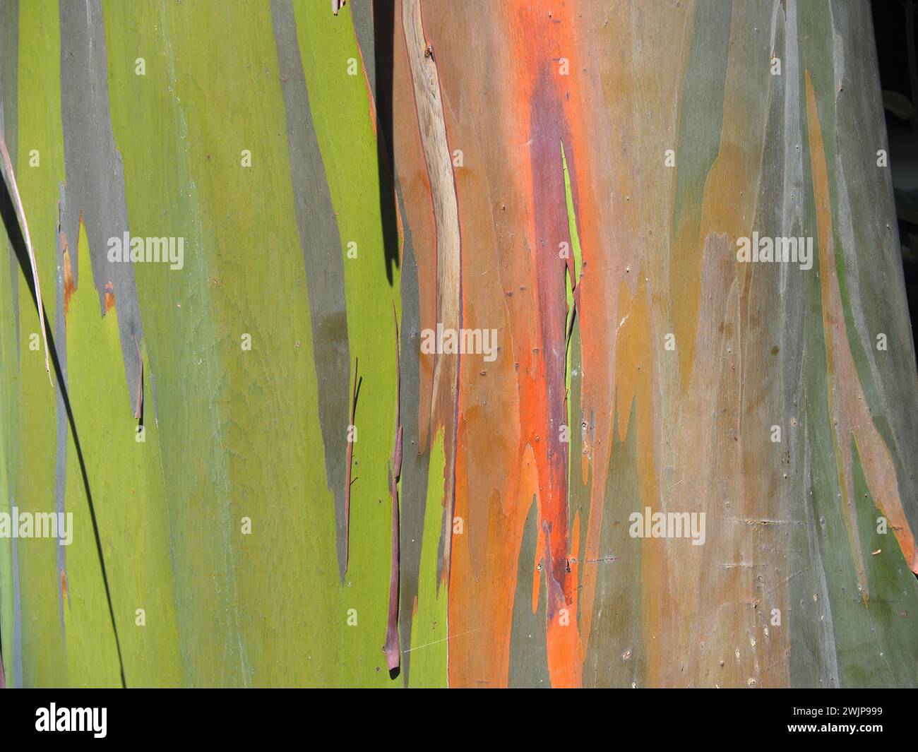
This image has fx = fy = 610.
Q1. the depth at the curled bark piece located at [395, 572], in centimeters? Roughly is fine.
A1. 38 cm

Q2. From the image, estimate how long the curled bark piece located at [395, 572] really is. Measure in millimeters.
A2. 220 mm

